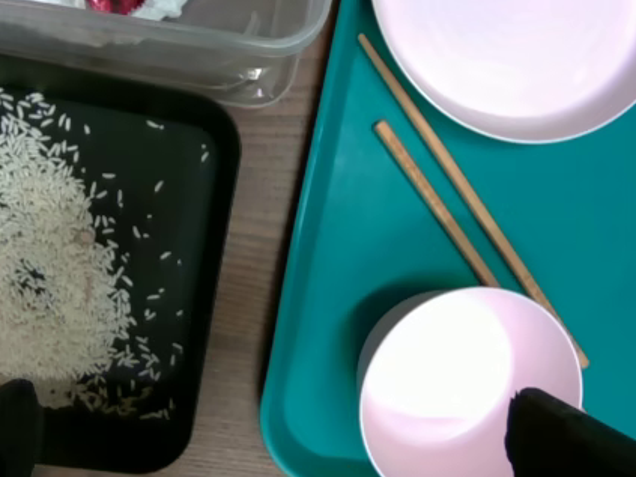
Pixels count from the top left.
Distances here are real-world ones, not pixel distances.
**Question:** How much is the distance from pixel 116,339 to pixel 313,435?
**Answer:** My estimate is 12.9 cm.

**Question:** camera distance: pixel 283,30 less than pixel 483,255?
**Answer:** yes

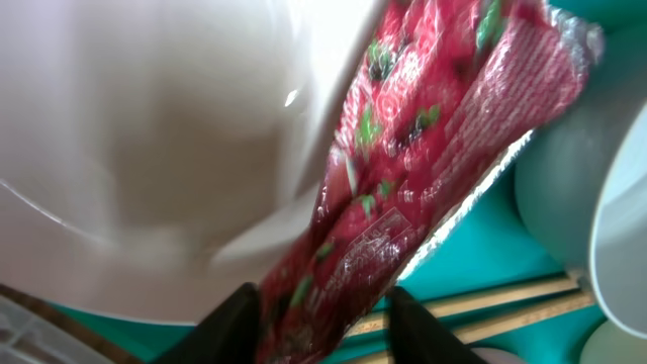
**Question:** How much is the distance from pixel 240,258 to pixel 228,245?
**Answer:** My estimate is 0.6 cm.

